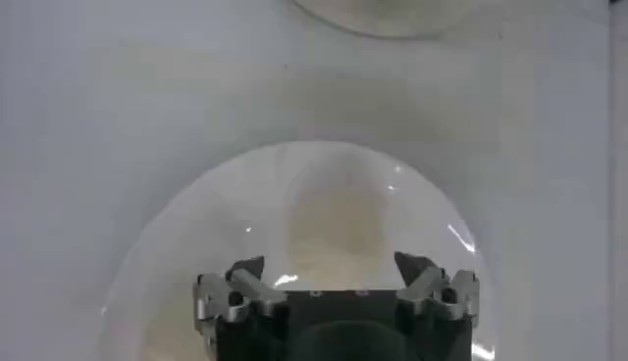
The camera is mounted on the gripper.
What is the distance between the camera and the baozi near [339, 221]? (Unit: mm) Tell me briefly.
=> The distance between the lens and the baozi near [339, 221] is 265 millimeters.
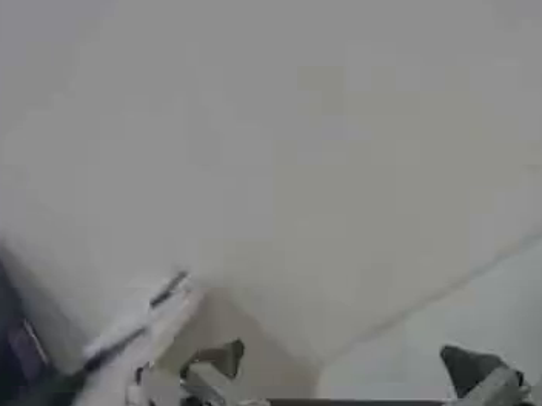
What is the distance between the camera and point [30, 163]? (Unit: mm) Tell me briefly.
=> The distance between the lens and point [30, 163] is 769 millimeters.
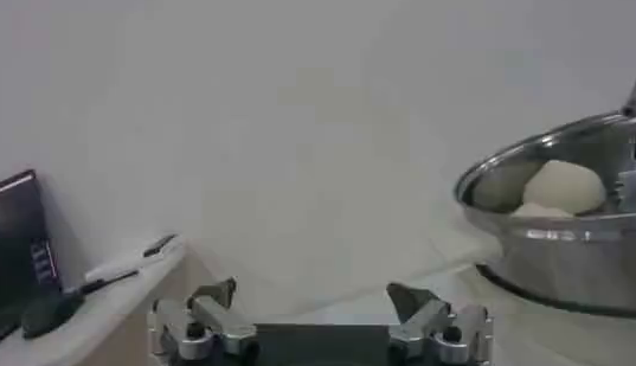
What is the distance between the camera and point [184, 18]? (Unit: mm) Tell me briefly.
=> The distance between the lens and point [184, 18] is 668 millimeters.
